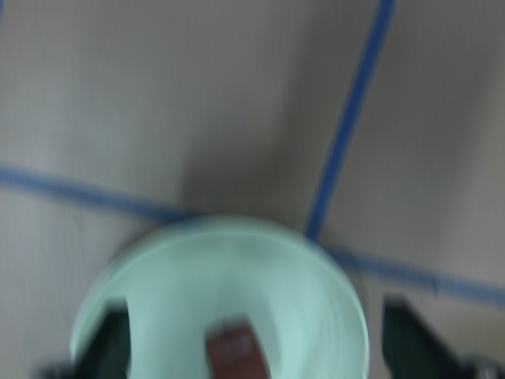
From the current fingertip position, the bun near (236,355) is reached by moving 0.3 cm left, 6.8 cm down and 8.6 cm forward.
